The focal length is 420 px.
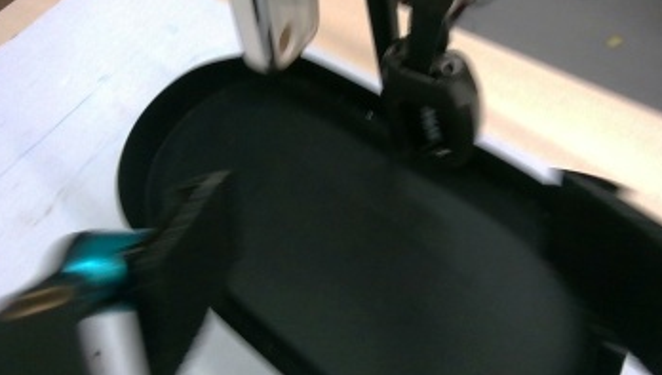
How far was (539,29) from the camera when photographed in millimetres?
1064

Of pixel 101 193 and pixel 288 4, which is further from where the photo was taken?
pixel 101 193

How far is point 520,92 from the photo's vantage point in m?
0.287

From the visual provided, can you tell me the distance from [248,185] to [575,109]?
0.743ft

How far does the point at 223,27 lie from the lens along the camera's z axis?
0.343 m

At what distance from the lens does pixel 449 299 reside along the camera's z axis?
0.711 feet

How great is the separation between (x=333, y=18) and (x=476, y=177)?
0.196 meters

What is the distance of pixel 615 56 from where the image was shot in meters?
0.987

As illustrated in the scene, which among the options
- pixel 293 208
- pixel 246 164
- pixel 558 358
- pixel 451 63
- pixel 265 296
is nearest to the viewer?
pixel 451 63

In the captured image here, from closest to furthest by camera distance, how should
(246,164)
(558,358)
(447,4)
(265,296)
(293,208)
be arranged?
1. (447,4)
2. (558,358)
3. (265,296)
4. (293,208)
5. (246,164)

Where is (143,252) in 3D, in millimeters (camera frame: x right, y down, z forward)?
(-30, 11, 69)

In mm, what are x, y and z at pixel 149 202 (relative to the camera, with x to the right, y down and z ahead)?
(-119, 10, 278)

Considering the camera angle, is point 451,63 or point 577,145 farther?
point 577,145

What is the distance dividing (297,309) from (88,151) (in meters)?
0.202

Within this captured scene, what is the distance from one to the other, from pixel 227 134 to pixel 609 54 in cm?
108.2

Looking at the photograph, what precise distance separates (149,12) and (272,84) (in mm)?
161

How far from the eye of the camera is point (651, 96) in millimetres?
922

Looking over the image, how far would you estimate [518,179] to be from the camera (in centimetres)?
22.0

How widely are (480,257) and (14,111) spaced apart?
1.228 feet

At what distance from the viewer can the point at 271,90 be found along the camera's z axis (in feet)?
0.983

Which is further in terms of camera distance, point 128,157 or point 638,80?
point 638,80

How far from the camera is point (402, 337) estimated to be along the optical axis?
0.214 m

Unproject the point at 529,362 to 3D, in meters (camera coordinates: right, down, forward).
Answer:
(0.097, 0.085, 0.198)
